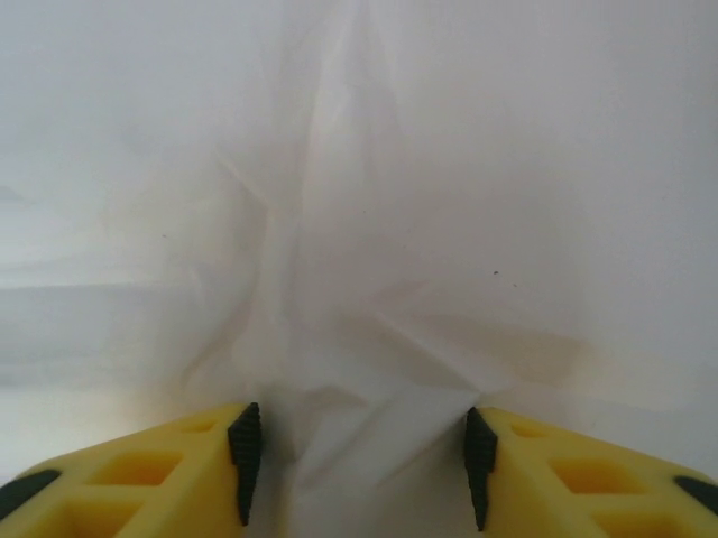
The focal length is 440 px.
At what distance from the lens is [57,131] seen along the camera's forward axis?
0.085m

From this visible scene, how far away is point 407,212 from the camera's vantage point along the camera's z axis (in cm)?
9.1

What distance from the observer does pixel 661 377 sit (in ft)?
0.293

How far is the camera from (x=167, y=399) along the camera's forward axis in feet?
0.267

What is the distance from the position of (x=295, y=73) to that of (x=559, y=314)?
0.242 ft

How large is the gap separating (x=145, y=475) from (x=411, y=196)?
0.070 m

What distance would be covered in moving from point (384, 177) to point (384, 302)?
26 millimetres

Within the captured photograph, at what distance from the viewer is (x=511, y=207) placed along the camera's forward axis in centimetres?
9.3

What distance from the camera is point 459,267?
90 millimetres

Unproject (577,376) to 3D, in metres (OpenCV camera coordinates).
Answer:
(0.044, 0.022, 0.088)

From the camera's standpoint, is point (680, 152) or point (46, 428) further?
point (680, 152)

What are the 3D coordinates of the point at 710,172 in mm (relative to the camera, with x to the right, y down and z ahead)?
(80, -22, 98)

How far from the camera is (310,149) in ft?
0.296

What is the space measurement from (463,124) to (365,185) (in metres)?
0.026

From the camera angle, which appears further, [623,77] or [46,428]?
[623,77]

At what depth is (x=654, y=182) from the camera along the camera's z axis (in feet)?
0.317

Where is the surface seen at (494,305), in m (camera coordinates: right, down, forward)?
(0.028, 0.007, 0.089)

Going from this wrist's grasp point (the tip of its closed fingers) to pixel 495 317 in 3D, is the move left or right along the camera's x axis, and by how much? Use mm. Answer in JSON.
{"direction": "right", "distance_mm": 27}

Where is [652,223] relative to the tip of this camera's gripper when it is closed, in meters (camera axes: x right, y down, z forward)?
(0.063, -0.044, 0.001)

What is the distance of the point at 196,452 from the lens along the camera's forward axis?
0.069 m

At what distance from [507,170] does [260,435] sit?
2.97 inches

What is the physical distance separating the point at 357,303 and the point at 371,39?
0.184 ft

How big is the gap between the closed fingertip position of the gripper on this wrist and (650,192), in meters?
0.081
